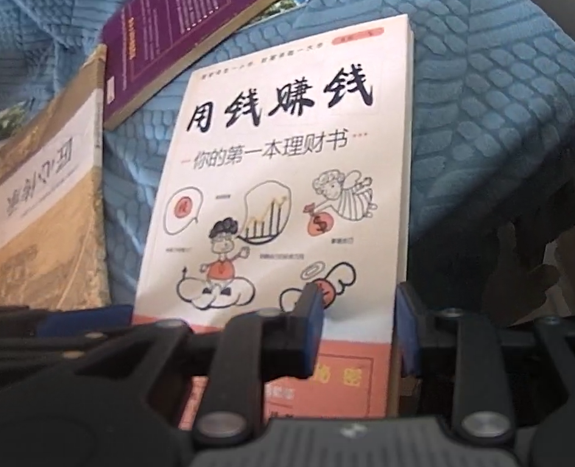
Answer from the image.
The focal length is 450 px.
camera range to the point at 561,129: 6.5 in
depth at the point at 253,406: 2.6 in
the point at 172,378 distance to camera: 3.1 in
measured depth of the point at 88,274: 10.5 in
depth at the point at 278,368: 3.7 in
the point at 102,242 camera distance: 10.9 in
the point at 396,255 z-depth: 6.0 in
